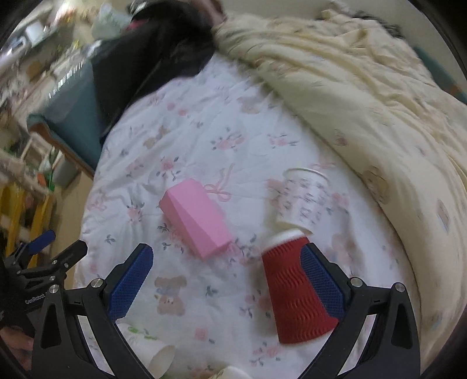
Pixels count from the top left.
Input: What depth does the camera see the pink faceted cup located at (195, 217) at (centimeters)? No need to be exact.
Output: 21 centimeters or so.
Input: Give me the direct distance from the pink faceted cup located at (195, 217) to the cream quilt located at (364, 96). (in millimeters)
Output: About 348 millimeters, straight-line.
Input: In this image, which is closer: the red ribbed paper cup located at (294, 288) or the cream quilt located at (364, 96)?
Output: Closer: the red ribbed paper cup
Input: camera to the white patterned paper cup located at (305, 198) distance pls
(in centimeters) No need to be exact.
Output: I'd estimate 20 centimeters.
